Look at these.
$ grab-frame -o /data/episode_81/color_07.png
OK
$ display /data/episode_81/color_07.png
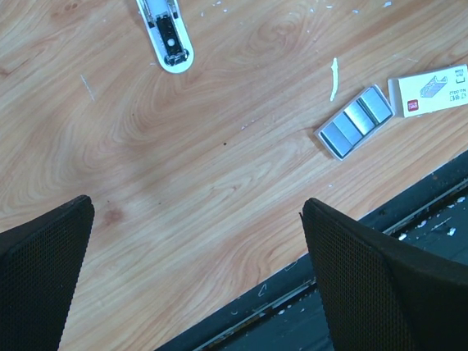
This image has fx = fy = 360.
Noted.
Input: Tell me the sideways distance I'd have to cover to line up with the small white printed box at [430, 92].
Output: right: 176 mm
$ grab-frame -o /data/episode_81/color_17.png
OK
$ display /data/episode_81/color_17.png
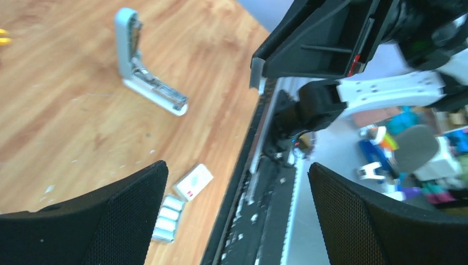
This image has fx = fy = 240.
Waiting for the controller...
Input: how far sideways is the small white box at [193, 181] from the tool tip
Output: left: 68 mm
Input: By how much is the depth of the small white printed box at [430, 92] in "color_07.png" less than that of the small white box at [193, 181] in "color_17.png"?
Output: 87 mm
